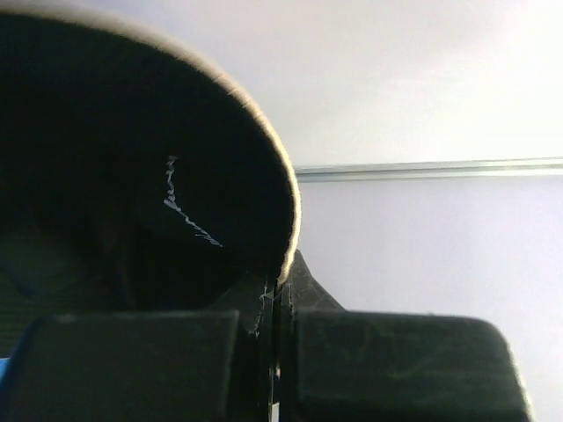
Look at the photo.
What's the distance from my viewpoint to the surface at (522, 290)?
That's 68.5 cm.
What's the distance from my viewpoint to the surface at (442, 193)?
That's 72.8 cm.
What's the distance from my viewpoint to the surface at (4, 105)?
That's 16.6 cm.
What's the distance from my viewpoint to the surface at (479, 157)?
That's 67.7 cm.
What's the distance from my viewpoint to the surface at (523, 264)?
That's 68.5 cm.
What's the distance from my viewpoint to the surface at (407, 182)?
That's 74.6 cm.
